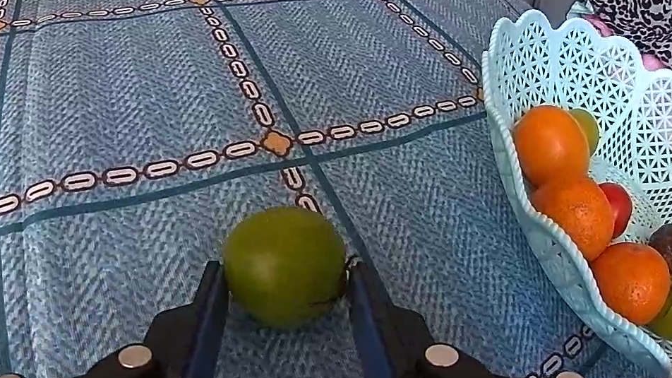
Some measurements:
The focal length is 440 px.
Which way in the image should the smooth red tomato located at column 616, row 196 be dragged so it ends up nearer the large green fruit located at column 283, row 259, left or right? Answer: left
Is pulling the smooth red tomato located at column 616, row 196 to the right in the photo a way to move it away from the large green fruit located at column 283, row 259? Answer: yes
